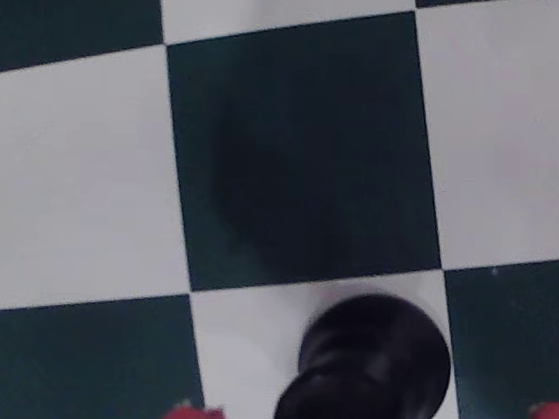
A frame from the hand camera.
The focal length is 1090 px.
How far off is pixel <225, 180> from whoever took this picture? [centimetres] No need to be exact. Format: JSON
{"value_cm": 16}
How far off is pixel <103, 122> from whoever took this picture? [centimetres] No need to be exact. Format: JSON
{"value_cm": 16}
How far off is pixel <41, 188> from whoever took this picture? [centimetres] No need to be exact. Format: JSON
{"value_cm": 16}
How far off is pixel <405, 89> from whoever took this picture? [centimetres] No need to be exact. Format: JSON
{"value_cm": 15}
